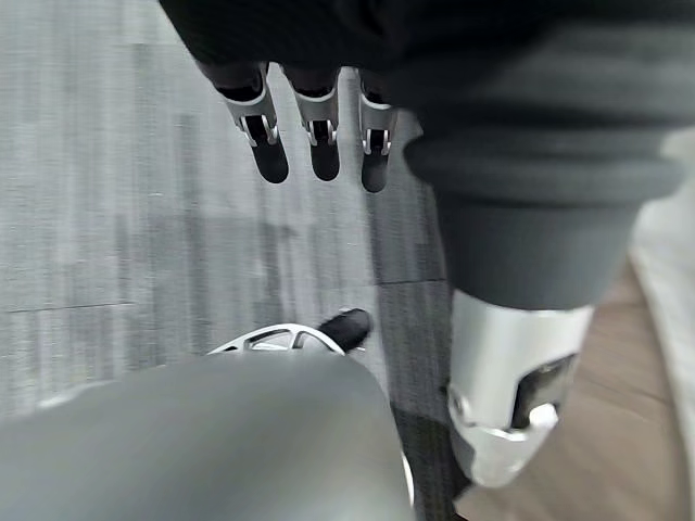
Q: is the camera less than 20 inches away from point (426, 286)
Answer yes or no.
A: No.
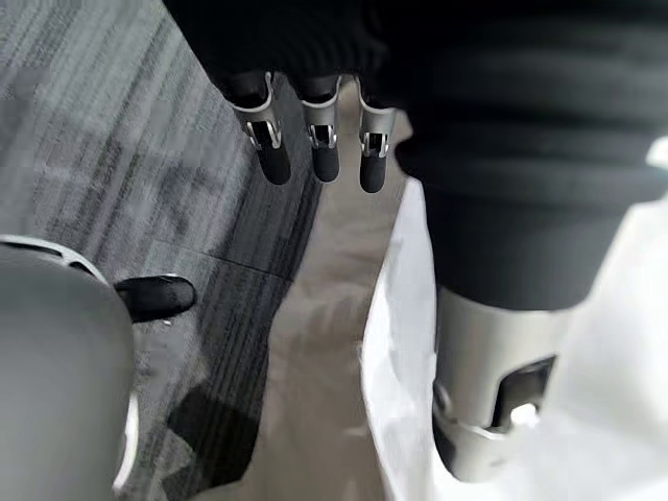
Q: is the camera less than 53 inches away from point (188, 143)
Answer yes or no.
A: Yes.
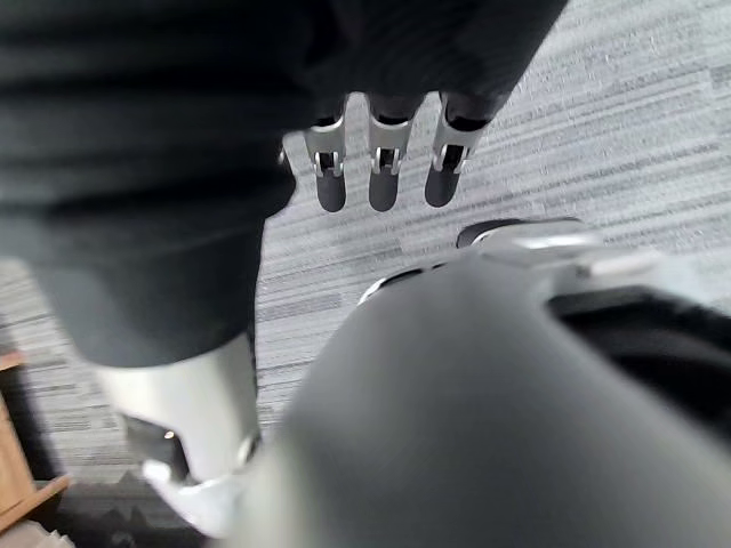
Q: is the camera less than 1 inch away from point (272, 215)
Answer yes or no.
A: No.
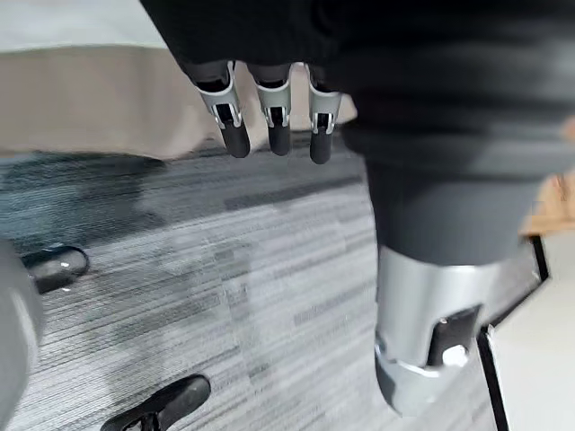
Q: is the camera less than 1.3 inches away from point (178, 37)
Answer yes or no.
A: No.
